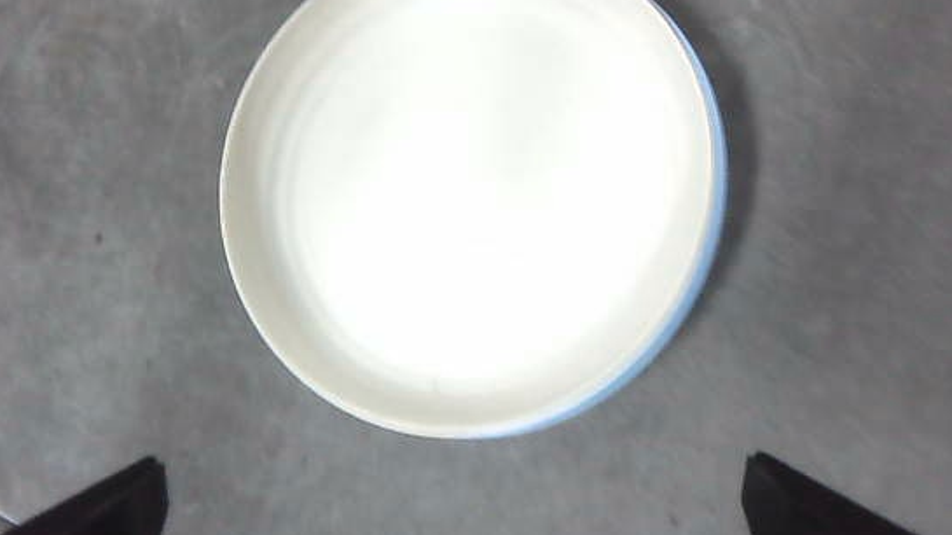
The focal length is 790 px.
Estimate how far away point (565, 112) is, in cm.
33.6
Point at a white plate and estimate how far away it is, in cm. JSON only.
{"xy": [472, 179], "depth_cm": 34.4}
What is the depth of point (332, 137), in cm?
36.0
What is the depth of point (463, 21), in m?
0.343
